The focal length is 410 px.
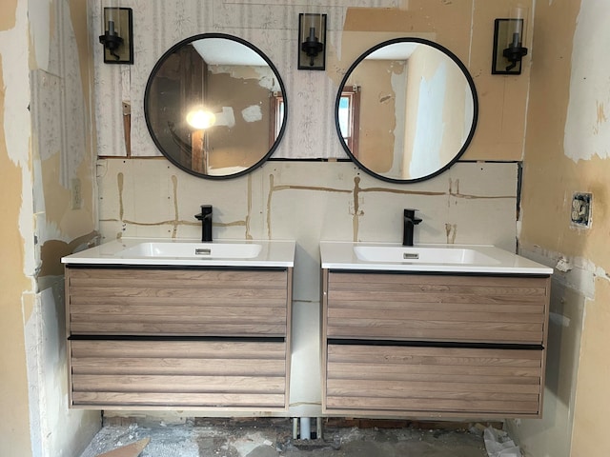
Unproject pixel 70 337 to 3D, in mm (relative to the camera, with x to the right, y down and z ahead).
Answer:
(-877, 408, 1548)

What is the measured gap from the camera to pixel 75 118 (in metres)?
1.85

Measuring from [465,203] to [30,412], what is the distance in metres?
2.09

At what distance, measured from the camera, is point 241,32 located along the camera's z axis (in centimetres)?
199

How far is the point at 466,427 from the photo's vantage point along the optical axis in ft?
6.93

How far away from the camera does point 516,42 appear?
74.4 inches

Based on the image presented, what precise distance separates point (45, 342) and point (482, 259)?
5.99 ft

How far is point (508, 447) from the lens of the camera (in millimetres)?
1953

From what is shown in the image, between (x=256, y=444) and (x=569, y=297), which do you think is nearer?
(x=569, y=297)

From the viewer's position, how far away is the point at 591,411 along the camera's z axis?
1439 millimetres

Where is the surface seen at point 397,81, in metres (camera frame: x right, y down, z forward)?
(0.44, -0.70, 1.97)

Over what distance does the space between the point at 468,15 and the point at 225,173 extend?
4.52 feet

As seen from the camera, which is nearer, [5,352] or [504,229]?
[5,352]

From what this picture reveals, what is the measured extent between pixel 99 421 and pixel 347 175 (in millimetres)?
1742

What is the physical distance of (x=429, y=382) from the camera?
154 centimetres

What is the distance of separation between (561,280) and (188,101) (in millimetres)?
1821

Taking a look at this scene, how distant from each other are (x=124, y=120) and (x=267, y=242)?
916 millimetres

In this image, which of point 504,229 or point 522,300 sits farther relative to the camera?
point 504,229

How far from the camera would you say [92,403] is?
1.58 m

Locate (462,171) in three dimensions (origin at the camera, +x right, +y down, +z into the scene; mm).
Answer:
(774, -278, 2033)

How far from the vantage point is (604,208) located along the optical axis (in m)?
1.41
